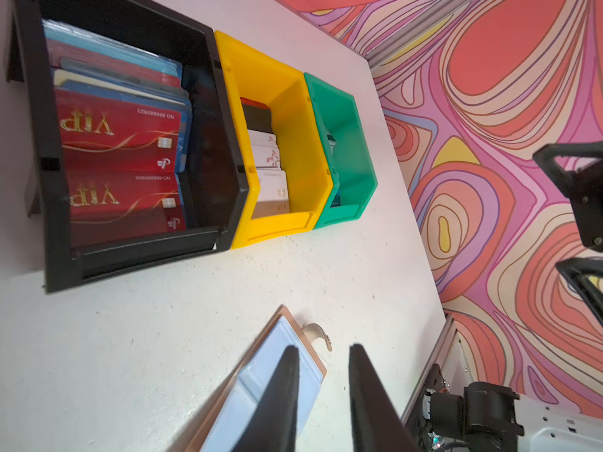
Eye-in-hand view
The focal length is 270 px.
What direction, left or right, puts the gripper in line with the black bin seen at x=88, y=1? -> I'd say left.
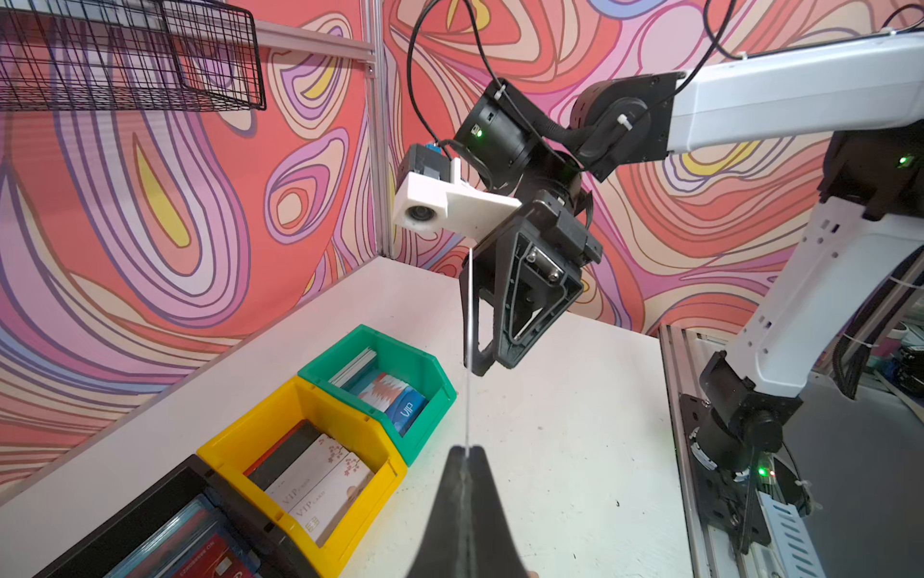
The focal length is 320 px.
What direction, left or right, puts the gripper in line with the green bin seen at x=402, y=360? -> I'd say left.
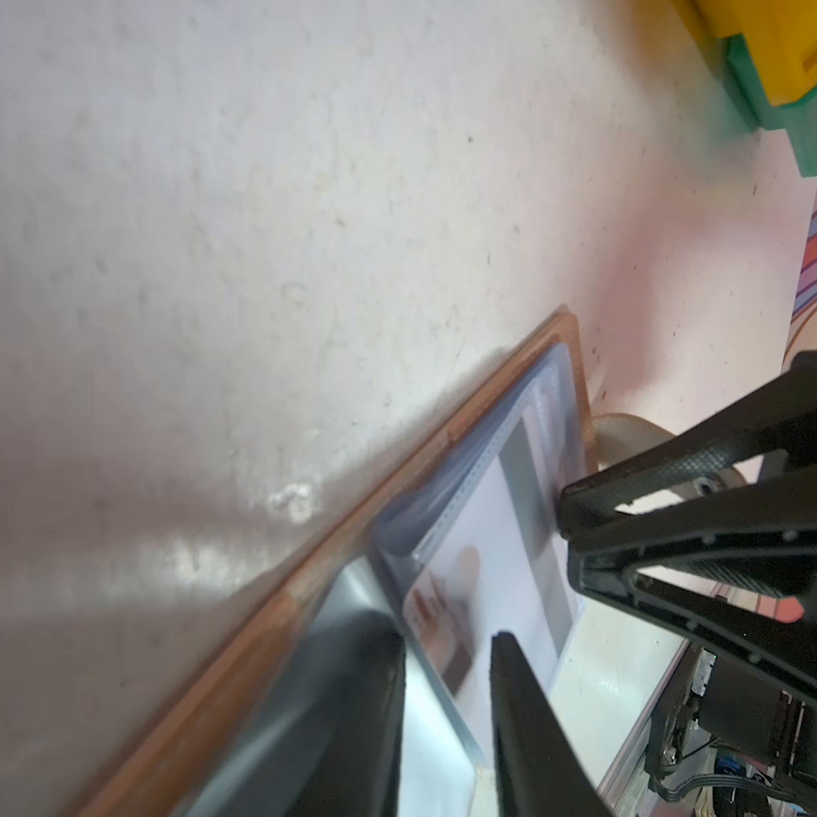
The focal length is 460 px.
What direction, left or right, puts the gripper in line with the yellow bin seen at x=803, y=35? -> I'd say right.
